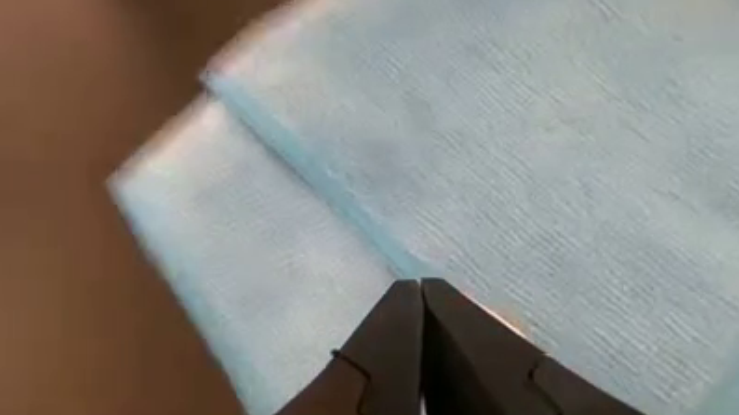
**Question:** What depth would a depth sensor at the camera report for the point at (527, 240)? I need it in millimeters.
**Answer:** The point at (527, 240) sits about 143 mm away.

**Question:** What's the 3D distance the point at (384, 187) to the point at (82, 23)? I need it in millimeters.
**Answer:** I get 134 mm.

**Question:** Given 300 mm, is the point at (384, 187) nearer the camera than that? Return a boolean.
**Answer:** True

**Question:** Tell me which of the point at (613, 205) and the point at (134, 203) is more distant from the lens.
**Answer:** The point at (134, 203) is more distant.

**Question:** Does the point at (82, 23) fall at a range of less than 400 mm from the camera? Return a boolean.
**Answer:** True

**Question:** In three-dimensional space, how far apart are the point at (579, 190) and the point at (134, 203)? I need it in millimeters.
**Answer:** Looks like 124 mm.

